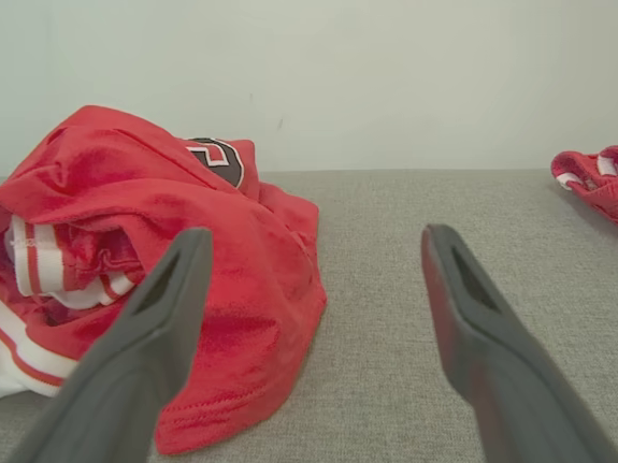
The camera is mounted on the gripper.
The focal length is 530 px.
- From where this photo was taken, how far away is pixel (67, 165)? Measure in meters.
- 0.240 meters
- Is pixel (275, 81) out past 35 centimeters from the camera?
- yep
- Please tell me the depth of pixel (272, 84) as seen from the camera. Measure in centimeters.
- 62.8 centimeters
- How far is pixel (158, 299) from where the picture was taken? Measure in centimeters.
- 9.6 centimeters
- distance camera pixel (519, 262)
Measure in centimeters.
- 32.3 centimeters
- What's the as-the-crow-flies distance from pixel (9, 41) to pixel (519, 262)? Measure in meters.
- 0.650 meters
